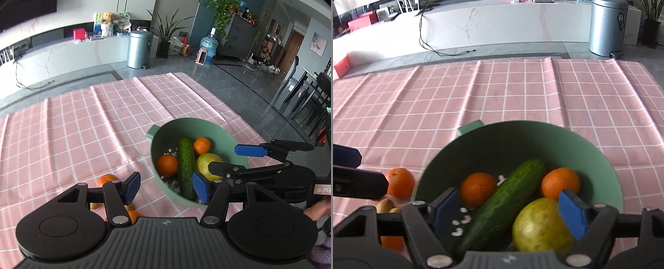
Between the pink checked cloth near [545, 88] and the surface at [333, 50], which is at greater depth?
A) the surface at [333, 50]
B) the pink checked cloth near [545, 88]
A
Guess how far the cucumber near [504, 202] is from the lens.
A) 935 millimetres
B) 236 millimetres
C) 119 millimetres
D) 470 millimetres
B
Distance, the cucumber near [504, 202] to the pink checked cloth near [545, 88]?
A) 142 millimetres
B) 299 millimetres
B
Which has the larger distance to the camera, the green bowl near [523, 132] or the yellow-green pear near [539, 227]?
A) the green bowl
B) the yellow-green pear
A
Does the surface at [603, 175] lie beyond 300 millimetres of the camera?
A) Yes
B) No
B
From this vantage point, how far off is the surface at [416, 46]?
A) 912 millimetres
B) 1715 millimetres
B
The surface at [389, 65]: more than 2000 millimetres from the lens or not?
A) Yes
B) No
B
